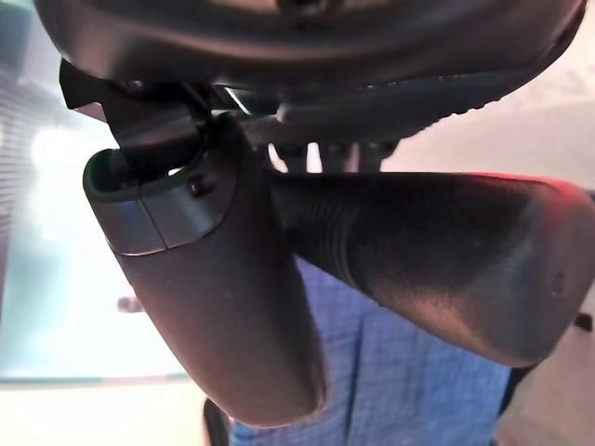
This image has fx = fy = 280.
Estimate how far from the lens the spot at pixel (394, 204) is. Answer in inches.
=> around 2.9 inches
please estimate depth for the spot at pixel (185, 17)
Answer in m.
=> around 0.038 meters
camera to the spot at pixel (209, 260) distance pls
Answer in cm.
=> around 6.2 centimeters
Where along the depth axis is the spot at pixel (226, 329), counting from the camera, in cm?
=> around 7.1 centimeters
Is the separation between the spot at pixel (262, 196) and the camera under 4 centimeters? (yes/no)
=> no
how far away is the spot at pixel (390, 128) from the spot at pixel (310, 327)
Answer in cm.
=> around 6.2 centimeters
